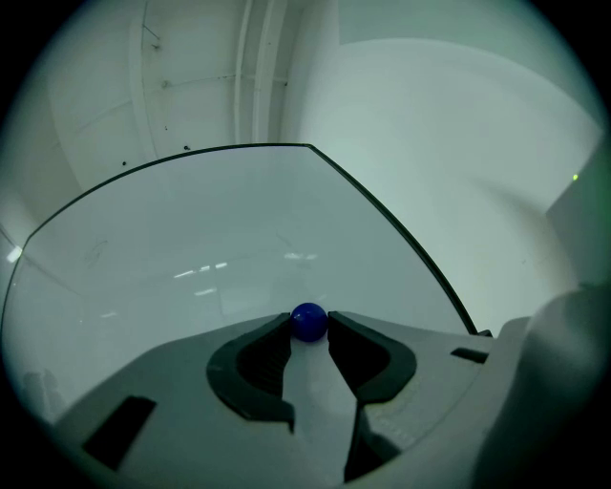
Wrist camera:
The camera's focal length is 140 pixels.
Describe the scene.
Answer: A wide-angle view looks past a gripper with two black jaws, which have a small, shiny blue ball at their tips. Beyond them is a large, glossy white panel with a dark edge, reflecting some lights. The surroundings are pale and mostly bare, with a greenish tint.
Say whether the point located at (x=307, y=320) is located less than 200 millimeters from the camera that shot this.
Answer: Yes
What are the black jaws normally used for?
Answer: Gripping and holding objects
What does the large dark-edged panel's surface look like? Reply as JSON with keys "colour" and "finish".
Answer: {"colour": "white", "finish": "glossy"}
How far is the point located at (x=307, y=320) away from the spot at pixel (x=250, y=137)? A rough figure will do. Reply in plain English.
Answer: The point located at (x=307, y=320) and the spot at pixel (x=250, y=137) are 2140 millimeters apart.
